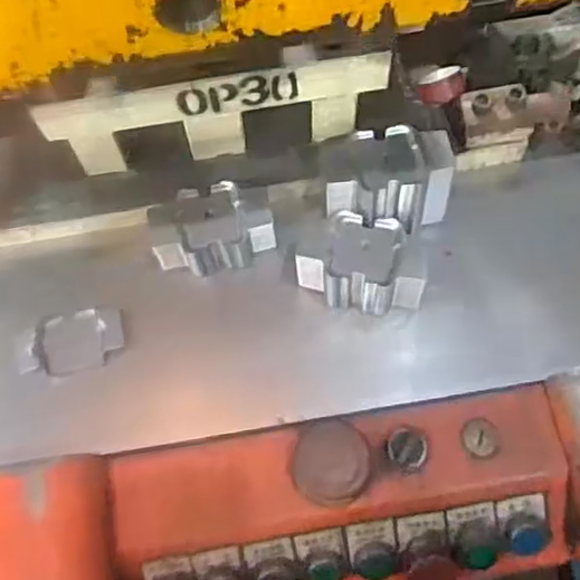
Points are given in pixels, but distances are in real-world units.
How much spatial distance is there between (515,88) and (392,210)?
0.152 m

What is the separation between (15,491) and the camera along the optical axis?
21.42 inches

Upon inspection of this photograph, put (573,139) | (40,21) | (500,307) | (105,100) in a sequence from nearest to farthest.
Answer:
(40,21) < (105,100) < (500,307) < (573,139)

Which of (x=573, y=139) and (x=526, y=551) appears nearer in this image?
(x=526, y=551)

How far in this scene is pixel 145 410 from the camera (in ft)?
2.163

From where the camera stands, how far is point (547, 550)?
0.588m

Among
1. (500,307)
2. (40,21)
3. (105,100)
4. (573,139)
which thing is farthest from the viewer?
(573,139)

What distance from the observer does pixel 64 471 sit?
55.7 cm

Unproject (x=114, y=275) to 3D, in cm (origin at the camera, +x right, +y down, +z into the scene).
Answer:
(-16.2, -1.4, 65.5)

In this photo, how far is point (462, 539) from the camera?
0.583 m

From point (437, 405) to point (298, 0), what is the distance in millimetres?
367

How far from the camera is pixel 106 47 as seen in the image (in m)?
0.333

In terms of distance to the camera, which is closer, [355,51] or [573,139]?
[355,51]

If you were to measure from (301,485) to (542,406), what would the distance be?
0.664 ft

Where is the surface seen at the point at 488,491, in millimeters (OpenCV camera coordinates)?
(152, 153, 574)

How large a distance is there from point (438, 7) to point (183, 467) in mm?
395

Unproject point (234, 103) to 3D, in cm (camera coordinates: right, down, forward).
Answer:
(-4.6, -15.4, 57.9)

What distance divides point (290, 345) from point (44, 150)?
0.289 metres

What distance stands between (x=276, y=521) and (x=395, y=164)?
294 millimetres

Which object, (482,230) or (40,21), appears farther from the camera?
(482,230)

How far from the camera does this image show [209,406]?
0.661 metres

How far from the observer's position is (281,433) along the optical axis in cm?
57.6

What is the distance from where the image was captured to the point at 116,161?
62.2cm
